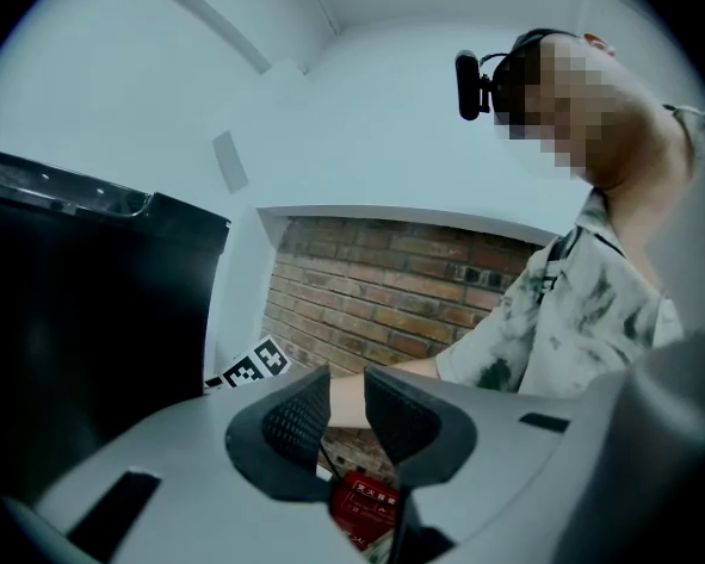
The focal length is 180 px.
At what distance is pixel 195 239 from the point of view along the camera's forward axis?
106 millimetres

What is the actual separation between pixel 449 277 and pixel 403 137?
41.9cm

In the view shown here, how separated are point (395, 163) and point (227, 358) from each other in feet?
3.082

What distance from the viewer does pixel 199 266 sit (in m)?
0.114

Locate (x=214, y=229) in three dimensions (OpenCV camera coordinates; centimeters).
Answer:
(-11.0, -4.1, 11.8)

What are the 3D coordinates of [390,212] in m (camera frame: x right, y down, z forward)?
(0.103, -0.185, 0.459)

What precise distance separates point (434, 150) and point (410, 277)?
0.361 metres

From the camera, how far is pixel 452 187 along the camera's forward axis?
363 millimetres

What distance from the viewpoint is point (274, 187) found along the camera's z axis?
0.565m

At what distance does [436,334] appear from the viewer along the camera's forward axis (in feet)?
1.619

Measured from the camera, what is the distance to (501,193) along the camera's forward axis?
32.1 centimetres

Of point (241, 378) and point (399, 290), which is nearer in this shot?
point (241, 378)

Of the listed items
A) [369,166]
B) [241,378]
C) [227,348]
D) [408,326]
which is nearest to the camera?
[241,378]

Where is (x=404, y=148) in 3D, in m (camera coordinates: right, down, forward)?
(0.144, -0.358, 0.406)

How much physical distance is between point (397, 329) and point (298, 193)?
0.533 m

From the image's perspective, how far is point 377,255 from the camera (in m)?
0.584

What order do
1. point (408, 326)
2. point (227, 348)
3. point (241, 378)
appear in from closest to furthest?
point (241, 378)
point (408, 326)
point (227, 348)

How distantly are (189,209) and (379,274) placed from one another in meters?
0.523

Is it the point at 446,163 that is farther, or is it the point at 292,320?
the point at 292,320

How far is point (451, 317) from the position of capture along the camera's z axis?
1.577 feet

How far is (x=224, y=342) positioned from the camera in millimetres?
634

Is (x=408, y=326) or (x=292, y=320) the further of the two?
(x=292, y=320)

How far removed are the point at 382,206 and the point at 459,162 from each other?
22.7cm
